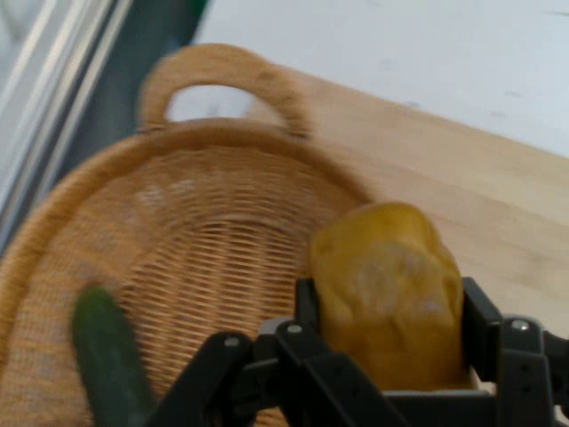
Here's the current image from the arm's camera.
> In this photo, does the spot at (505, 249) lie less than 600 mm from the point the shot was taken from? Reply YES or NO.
YES
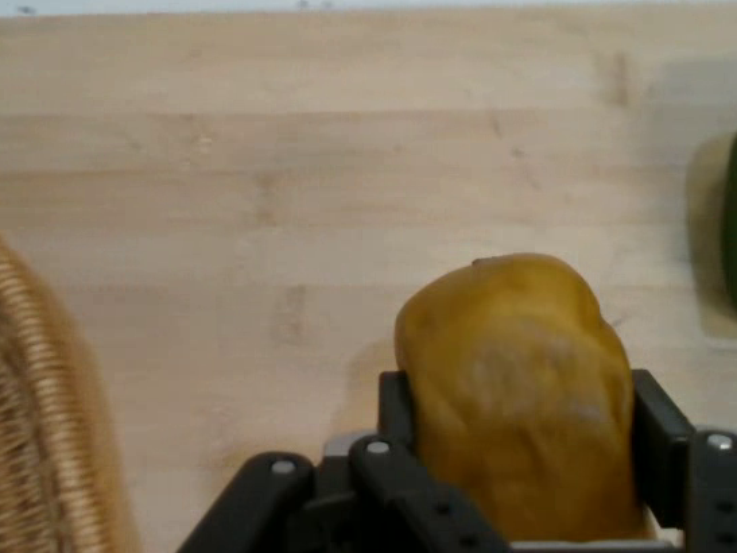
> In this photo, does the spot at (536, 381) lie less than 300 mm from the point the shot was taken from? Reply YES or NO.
YES
